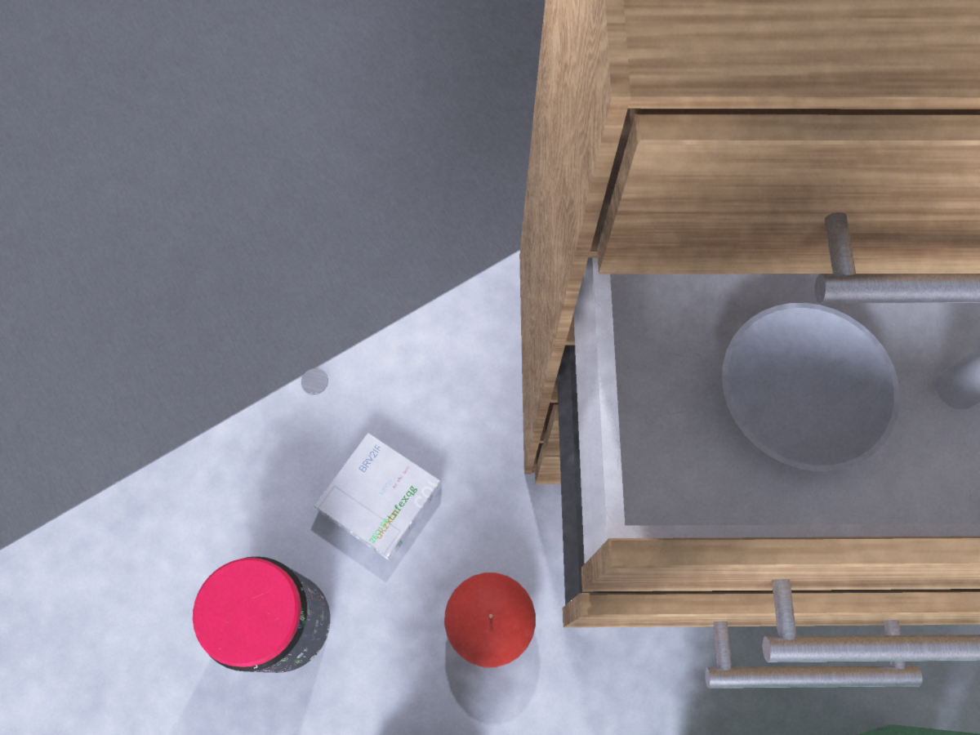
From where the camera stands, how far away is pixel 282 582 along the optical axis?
2.111ft

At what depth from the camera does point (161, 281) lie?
63.95 inches

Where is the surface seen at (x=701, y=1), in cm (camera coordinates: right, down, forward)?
(7.2, -12.5, 30.0)

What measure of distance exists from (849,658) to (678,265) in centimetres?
18.9

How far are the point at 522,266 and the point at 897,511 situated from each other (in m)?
0.45

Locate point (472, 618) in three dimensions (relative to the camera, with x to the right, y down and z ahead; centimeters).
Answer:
(-1.4, 20.0, 70.2)

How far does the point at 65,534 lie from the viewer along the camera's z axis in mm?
787

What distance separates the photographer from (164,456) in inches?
31.96

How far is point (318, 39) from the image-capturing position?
181.1 centimetres

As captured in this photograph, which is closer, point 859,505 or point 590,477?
point 590,477

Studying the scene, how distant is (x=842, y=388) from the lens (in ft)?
1.57

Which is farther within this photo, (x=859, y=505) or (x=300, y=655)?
(x=300, y=655)

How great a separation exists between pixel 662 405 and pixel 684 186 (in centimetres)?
18.5

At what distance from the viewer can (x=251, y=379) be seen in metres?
1.56

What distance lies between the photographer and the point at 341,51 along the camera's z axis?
5.914ft

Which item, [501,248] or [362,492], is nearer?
[362,492]

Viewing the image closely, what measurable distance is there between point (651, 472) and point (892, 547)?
0.445 ft
